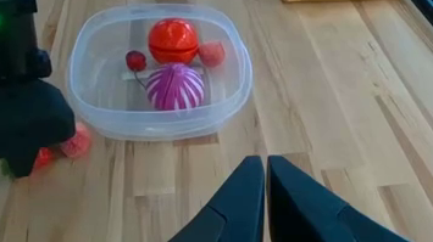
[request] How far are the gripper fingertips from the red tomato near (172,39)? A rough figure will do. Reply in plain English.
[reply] Close to 0.33 meters.
